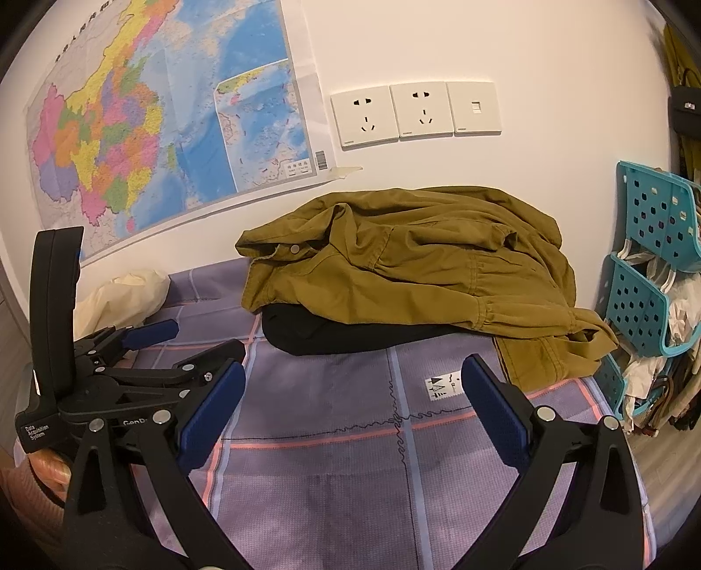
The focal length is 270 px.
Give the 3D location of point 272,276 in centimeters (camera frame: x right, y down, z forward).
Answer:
(-11.0, -1.0, 37.4)

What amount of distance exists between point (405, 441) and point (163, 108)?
1.921ft

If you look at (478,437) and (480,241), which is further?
(480,241)

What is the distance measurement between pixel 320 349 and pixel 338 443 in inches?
4.43

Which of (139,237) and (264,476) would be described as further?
(139,237)

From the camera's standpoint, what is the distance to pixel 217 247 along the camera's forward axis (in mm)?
457

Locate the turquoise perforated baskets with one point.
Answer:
[648, 272]

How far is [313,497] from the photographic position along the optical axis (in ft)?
0.570

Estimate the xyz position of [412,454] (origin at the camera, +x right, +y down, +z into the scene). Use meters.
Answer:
(0.052, 0.146, 0.196)

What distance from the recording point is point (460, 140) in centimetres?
37.2

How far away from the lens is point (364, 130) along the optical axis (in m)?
0.365

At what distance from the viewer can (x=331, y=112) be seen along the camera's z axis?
0.351m

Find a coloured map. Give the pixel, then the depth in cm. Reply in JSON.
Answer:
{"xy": [154, 131], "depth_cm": 33.2}

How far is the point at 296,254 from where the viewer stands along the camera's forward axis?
368 millimetres

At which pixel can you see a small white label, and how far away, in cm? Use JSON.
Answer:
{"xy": [443, 382], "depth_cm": 24.8}

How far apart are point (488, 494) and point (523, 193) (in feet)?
1.577

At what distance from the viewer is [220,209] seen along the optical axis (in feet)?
1.387

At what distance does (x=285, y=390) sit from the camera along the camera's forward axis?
275mm

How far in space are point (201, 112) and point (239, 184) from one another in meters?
0.149

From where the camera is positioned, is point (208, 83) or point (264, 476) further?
point (208, 83)
